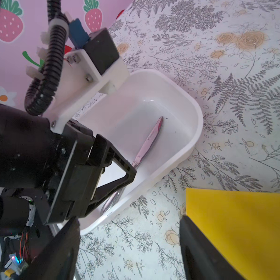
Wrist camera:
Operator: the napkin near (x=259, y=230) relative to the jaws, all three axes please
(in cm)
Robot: right by 15.0, then down by 8.3, then forward by 5.1
